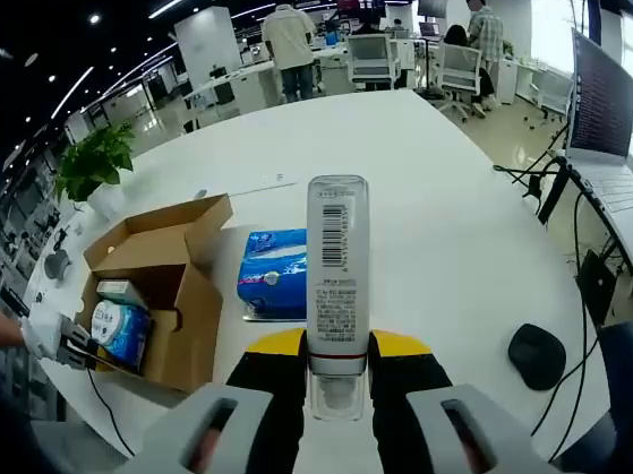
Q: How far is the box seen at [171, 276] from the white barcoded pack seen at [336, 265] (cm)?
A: Approximately 27.8 centimetres
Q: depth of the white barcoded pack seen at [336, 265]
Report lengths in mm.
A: Approximately 100 millimetres
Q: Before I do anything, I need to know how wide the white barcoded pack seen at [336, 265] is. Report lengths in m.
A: Approximately 0.027 metres
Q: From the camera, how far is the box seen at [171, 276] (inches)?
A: Approximately 10.4 inches
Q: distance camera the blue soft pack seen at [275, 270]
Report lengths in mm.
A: Approximately 259 millimetres
